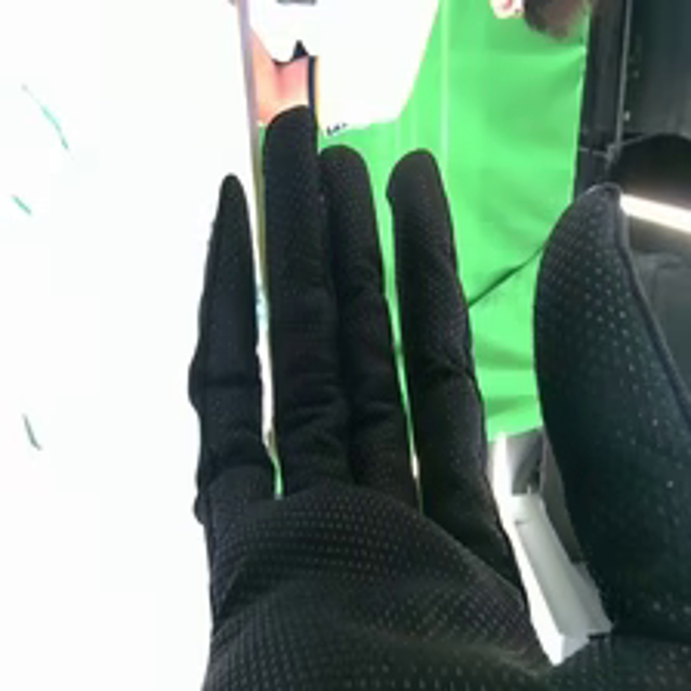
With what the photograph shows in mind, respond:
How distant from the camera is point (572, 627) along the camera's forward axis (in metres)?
3.027

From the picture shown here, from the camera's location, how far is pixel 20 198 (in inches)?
5.16

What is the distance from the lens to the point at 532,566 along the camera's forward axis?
3.495 m

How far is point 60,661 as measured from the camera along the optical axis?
143 millimetres

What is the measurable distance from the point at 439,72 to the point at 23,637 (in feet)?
4.325

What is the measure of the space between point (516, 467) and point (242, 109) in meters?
4.628

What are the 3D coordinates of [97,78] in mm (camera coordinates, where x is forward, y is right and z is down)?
(169, -123, -73)

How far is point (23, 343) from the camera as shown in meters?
0.130

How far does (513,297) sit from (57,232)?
155.0cm

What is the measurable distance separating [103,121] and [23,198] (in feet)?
0.163

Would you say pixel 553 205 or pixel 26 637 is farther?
pixel 553 205

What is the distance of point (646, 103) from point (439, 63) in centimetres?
171.3

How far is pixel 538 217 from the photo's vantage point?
1373 millimetres

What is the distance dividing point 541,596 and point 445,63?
317.8 centimetres

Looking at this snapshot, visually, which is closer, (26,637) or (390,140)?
(26,637)

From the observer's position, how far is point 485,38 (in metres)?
1.204

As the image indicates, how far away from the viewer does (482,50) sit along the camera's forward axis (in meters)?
1.212

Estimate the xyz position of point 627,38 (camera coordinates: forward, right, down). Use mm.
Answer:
(2069, 1670, -1026)

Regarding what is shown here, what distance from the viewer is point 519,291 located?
1.453 metres

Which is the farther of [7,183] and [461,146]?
[461,146]

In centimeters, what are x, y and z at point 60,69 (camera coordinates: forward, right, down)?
(15.0, -12.5, -6.7)
